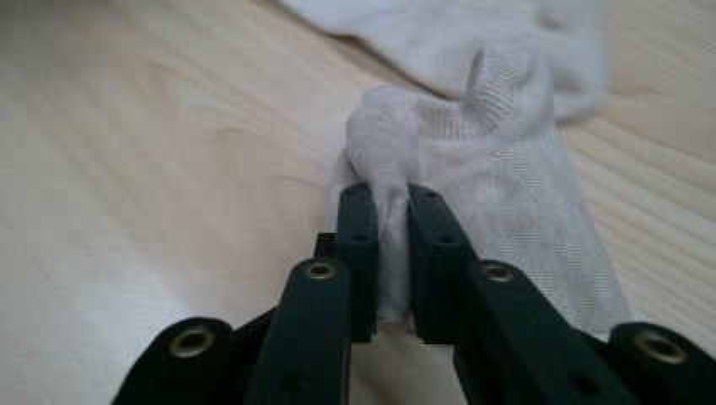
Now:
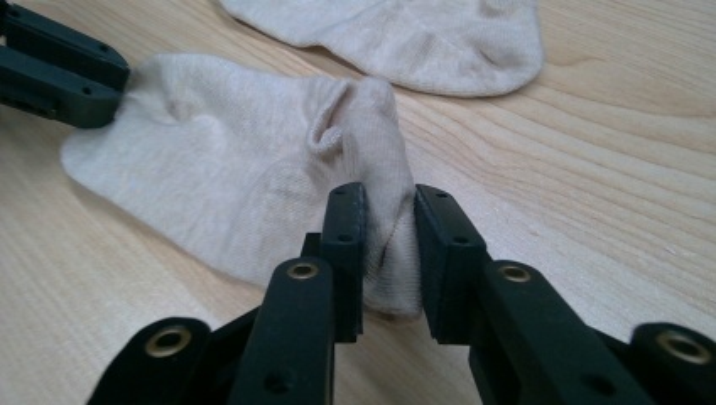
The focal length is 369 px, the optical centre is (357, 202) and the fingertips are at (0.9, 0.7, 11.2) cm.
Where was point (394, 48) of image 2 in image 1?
[438, 50]
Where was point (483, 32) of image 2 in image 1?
[540, 47]
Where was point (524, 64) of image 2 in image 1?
[582, 90]
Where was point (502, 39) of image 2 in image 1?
[560, 58]
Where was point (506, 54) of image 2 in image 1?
[564, 76]
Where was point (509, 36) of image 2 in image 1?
[568, 55]
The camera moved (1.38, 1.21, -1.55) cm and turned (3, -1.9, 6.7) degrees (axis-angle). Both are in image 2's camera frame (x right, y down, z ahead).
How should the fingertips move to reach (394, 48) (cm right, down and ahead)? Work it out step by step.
Match in image 1: (438, 50)
Lens distortion: small
With the camera's turn undone = (438, 50) rotated by (-3, 1.9, -6.7) degrees = (432, 62)
Shift in x = 432 - 394 = 38 px
Pixels from centre = 432 - 357 = 75 px
Depth = (focal length * move right - pixels from centre * move ahead) / shift = (369 * 1.38 - 75 * (-1.55)) / 38 = (509.22 - (-116.25)) / 38 = 625.47 / 38 = 16.5 cm
Right of the camera = (x - centre x) * depth / focal length = (394 - 357) * 16.5 / 369 = 1.7 cm
Down from the camera = (y - centre y) * depth / focal length = (48 - 202) * 16.5 / 369 = -6.9 cm
Offset = (right, down, depth) - fingertips = (1.7, -6.9, 16.5) - (0.9, 0.7, 11.2) = (0.8, -7.6, 5.3) cm
If I closed now, would that point be between the fingertips? no
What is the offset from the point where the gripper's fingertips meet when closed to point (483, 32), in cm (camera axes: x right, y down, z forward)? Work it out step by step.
Match in image 1: (540, 47)
Lens distortion: small
With the camera's turn undone = (540, 47) rotated by (-3, 1.9, -6.7) degrees = (533, 46)
Shift in x = 533 - 483 = 50 px
Pixels from centre = 533 - 357 = 176 px
Depth = (focal length * move right - pixels from centre * move ahead) / shift = (369 * 1.38 - 176 * (-1.55)) / 50 = (509.22 - (-272.8)) / 50 = 782.02 / 50 = 15.6 cm
Right of the camera = (x - centre x) * depth / focal length = (483 - 357) * 15.6 / 369 = 5.3 cm
Down from the camera = (y - centre y) * depth / focal length = (32 - 202) * 15.6 / 369 = -7.2 cm
Offset = (right, down, depth) - fingertips = (5.3, -7.2, 15.6) - (0.9, 0.7, 11.2) = (4.4, -7.9, 4.4) cm
If I closed now, would that point be between the fingertips? no
